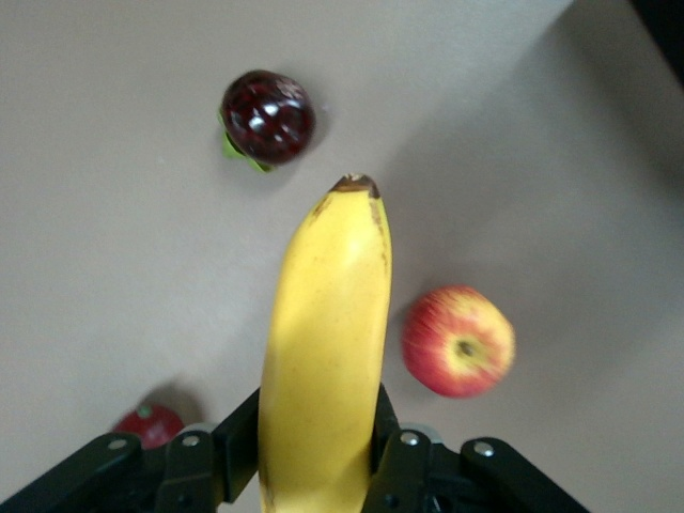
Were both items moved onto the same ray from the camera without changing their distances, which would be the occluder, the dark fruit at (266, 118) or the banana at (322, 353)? the banana
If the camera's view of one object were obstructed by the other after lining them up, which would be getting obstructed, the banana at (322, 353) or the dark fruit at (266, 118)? the dark fruit
